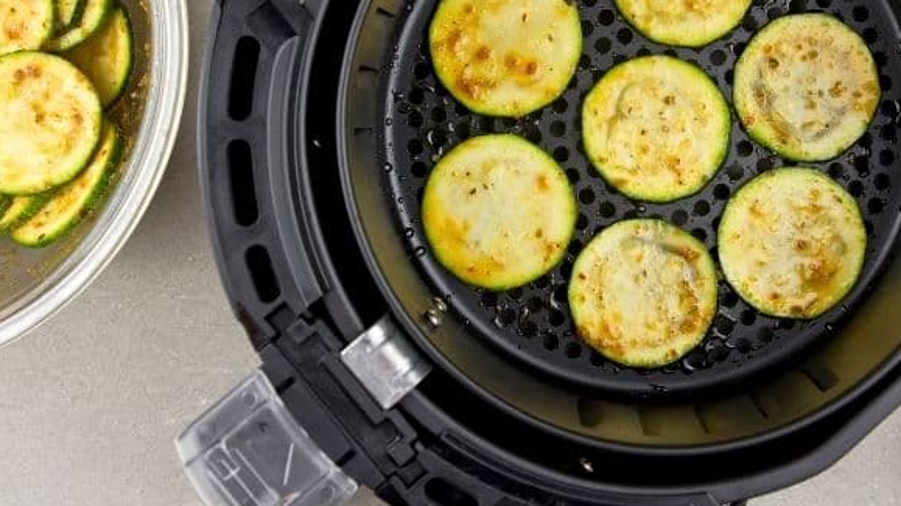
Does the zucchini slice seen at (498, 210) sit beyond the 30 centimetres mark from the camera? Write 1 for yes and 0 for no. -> 1
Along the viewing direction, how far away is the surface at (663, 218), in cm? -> 48.6 centimetres
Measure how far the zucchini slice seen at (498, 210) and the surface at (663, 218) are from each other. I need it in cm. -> 5.6 centimetres
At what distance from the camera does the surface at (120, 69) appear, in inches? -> 18.6 inches
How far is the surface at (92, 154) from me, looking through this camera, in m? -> 0.459 metres
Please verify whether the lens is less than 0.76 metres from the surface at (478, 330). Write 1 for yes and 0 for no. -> 1
